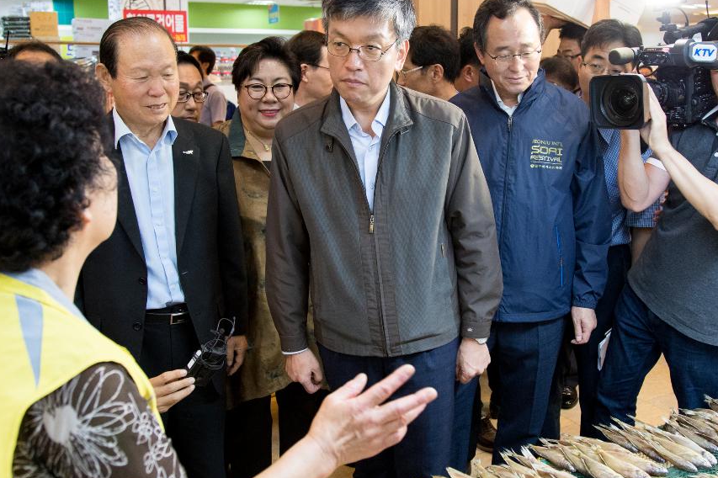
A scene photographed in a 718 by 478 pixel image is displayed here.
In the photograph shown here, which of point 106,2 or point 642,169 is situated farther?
point 106,2

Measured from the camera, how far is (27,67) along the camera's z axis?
1.06m

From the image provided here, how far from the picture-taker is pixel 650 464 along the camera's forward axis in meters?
1.70

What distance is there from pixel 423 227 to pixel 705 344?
0.94 metres

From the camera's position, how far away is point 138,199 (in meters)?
2.21

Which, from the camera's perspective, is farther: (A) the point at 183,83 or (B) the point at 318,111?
(A) the point at 183,83

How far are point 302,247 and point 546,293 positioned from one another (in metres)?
0.82

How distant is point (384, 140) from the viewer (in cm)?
208

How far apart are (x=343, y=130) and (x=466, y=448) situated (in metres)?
1.15

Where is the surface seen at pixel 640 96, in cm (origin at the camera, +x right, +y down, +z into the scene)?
(83, -42, 217)

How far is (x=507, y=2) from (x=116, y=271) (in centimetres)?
144

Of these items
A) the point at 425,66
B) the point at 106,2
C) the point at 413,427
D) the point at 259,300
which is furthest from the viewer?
the point at 106,2

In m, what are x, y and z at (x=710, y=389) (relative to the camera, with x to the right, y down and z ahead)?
(1.08, 0.46, 2.27)

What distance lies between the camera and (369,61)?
202 cm

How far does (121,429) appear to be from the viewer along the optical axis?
0.96 meters

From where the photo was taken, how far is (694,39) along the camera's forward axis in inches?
88.8

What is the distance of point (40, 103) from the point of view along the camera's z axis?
1.01 metres

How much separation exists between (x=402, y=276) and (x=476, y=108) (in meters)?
0.80

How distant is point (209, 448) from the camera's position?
237 centimetres

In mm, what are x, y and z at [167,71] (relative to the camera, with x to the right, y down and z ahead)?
(-550, -484, 2233)

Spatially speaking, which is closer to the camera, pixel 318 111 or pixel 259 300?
pixel 318 111

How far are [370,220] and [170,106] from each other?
0.71 meters

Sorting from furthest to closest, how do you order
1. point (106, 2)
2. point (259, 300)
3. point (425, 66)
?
point (106, 2) > point (425, 66) > point (259, 300)
